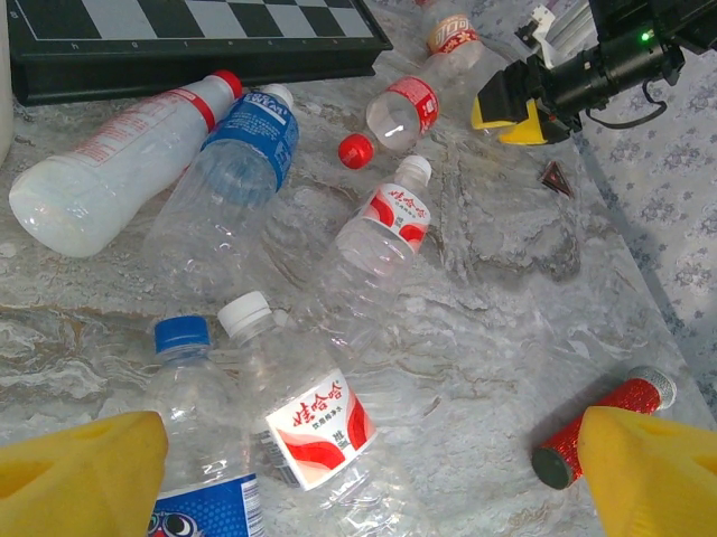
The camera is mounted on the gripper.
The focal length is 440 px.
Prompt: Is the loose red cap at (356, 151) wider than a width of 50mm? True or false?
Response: false

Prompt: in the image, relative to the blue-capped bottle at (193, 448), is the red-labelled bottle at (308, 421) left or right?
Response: right

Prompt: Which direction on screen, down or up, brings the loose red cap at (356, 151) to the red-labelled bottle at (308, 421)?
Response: down

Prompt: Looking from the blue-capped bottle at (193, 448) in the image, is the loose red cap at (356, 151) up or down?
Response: up

